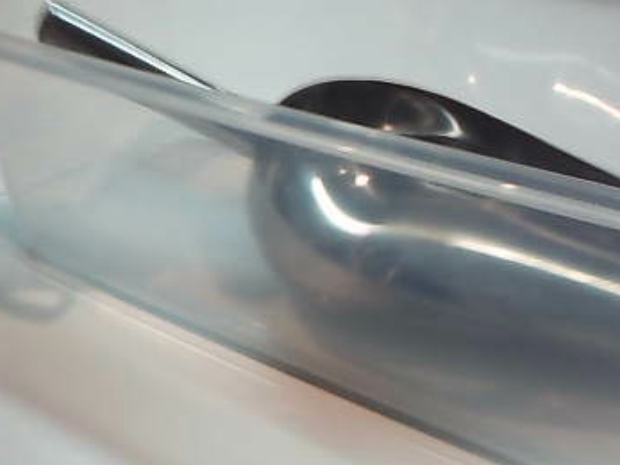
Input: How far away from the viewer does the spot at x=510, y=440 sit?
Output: 259 millimetres.
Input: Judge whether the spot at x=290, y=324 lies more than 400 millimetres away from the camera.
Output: No.
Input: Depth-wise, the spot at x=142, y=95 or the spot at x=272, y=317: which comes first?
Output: The spot at x=142, y=95.
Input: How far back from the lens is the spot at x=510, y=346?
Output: 247 millimetres.
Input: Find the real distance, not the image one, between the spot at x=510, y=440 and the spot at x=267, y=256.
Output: 96 millimetres.
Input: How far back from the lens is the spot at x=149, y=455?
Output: 255 millimetres.
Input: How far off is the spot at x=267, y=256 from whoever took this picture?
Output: 267 millimetres.
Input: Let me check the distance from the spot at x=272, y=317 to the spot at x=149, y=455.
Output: 64 millimetres.
